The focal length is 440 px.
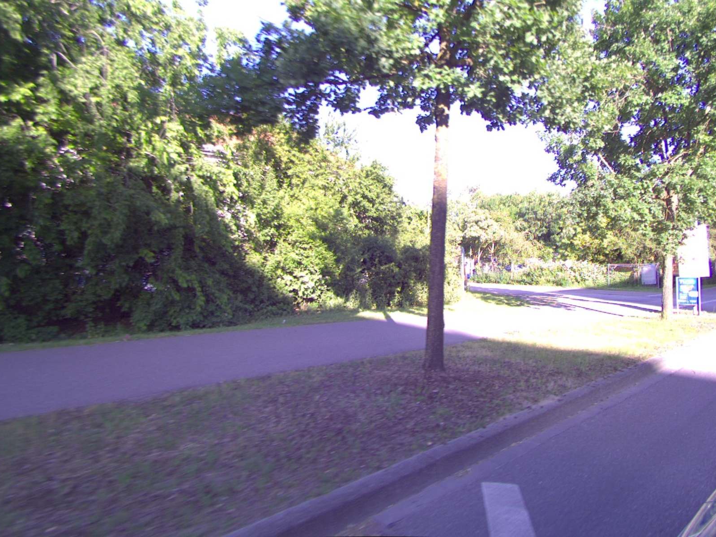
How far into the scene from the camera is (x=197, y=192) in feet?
30.5

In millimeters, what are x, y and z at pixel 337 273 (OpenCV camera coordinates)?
(-659, 139, 14525)

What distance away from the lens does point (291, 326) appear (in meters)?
9.08

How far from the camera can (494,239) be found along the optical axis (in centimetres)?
4560

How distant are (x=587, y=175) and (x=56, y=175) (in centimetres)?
1298

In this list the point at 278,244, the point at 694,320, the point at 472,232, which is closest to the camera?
the point at 694,320

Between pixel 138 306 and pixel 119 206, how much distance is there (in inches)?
107

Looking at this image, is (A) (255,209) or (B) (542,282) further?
(B) (542,282)

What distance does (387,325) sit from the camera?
9.72 m

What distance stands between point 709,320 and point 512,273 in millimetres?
27824

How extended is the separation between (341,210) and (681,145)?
11180 mm

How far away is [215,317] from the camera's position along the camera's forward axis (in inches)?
427

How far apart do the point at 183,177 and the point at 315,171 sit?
794 centimetres

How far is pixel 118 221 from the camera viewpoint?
8.81 meters

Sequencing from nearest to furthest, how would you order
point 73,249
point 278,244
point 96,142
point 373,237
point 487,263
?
point 96,142, point 73,249, point 278,244, point 373,237, point 487,263

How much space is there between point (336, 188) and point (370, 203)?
2.56m

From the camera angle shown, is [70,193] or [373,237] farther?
[373,237]

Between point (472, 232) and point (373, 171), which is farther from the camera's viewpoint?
point (472, 232)

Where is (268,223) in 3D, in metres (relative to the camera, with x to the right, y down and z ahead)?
(-2.72, -1.31, 13.71)

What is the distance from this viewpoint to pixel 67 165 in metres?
8.67

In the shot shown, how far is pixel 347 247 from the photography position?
14.8 m

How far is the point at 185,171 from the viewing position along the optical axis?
9.96 m

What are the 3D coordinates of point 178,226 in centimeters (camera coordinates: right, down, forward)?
(-457, -104, 1153)
